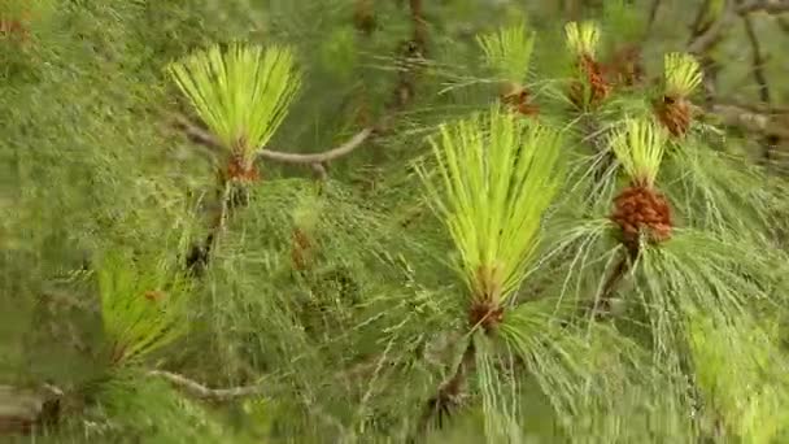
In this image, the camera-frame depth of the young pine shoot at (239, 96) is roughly 1.45 meters.
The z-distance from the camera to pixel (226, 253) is 1.56 meters.
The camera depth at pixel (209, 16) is 1.98 meters.
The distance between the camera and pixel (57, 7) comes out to 1.58 meters.
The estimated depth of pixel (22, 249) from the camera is 1.55 meters.
